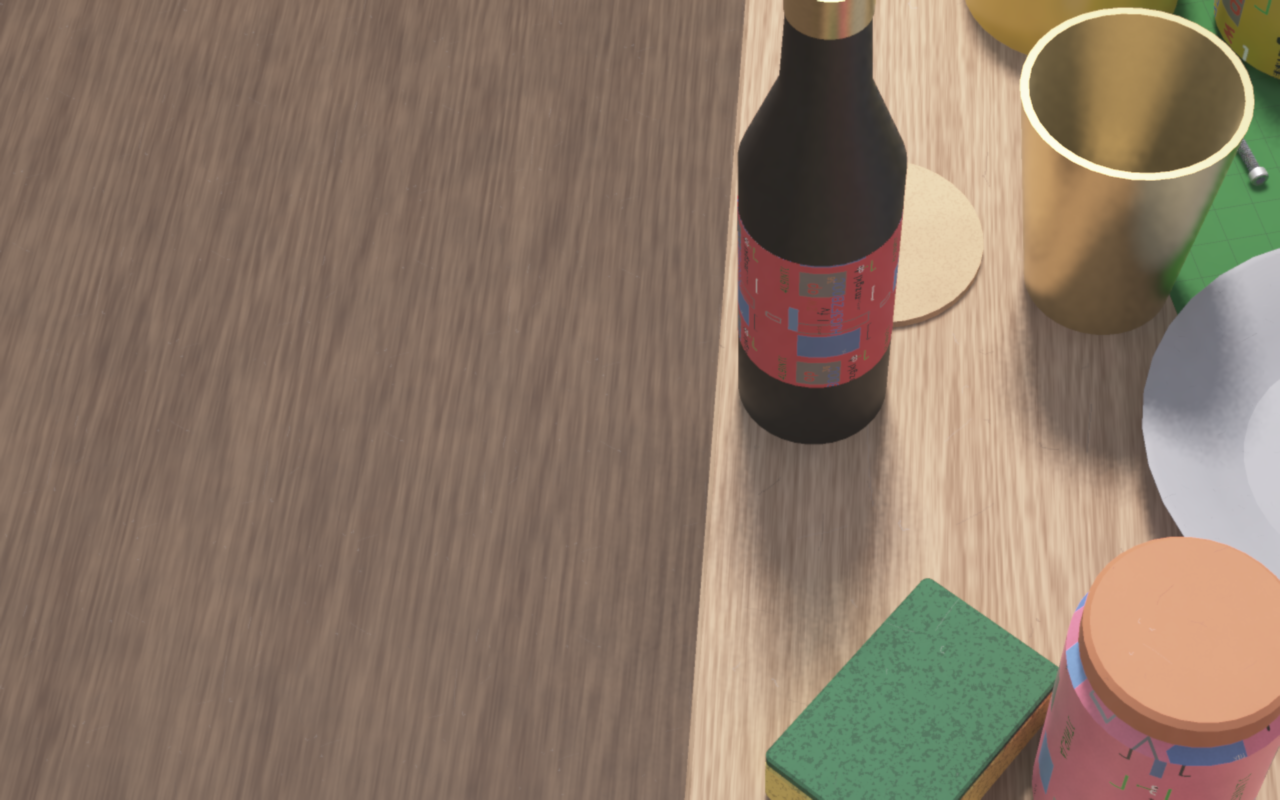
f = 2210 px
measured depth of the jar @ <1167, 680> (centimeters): 67.3
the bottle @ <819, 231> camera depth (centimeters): 76.6
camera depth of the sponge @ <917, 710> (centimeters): 77.4
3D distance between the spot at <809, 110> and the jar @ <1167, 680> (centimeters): 21.9
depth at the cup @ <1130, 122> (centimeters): 88.7
